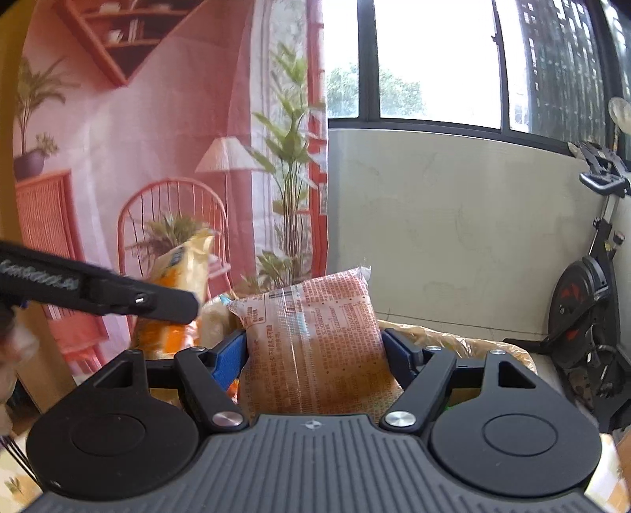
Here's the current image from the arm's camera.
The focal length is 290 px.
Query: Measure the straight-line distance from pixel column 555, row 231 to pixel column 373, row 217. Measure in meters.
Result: 0.98 m
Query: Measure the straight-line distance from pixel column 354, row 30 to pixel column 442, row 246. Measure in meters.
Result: 1.33 m
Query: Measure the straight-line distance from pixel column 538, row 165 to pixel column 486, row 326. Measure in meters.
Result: 0.90 m
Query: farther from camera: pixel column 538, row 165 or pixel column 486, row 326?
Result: pixel column 486, row 326
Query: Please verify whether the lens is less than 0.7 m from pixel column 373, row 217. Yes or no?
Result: no
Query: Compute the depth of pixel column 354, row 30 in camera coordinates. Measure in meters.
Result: 1.31 m
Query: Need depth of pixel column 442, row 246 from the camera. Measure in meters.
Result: 1.39 m
